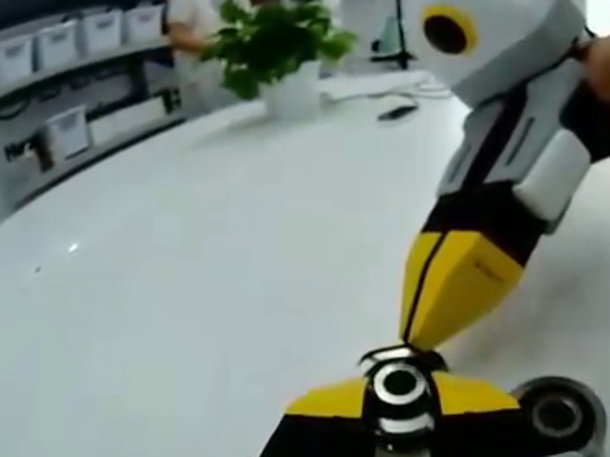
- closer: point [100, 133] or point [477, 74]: point [477, 74]
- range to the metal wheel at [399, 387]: 13 centimeters
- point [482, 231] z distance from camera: 11 centimeters
